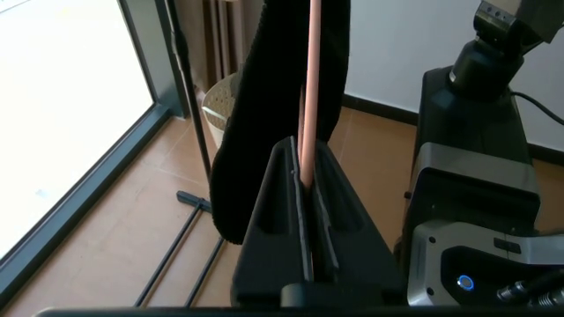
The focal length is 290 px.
**Ranking the surface at (157, 286) and the surface at (538, 142) by distance from the camera, which comes out farther?**
The surface at (538, 142)

**Estimate, in the real 3D scene, the distance from the surface at (48, 249) to the surface at (157, 286).**
47.2 cm

**Find the real distance, not the image one, between the surface at (494, 119) and the surface at (490, 57).**
9.6 cm

**What's the depth to the surface at (490, 57)?**
41.3 cm

**Work out how far the surface at (48, 249) is from the camera's viewpoint.**
110.9 cm

**Is the surface at (169, 217) less than 300 cm away from where the picture was taken? (Y/N)**
Y

